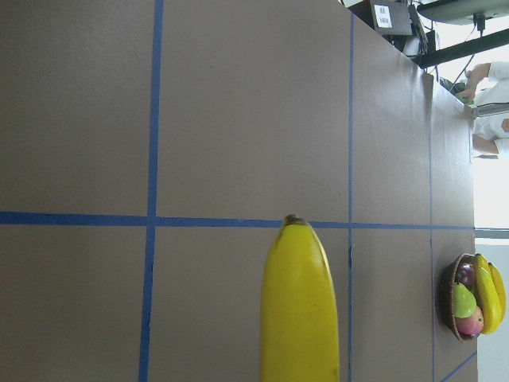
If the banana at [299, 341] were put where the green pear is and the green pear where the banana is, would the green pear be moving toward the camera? yes
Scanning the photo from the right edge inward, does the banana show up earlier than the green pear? no
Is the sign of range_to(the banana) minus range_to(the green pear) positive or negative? negative
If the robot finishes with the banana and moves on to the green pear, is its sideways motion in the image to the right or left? right
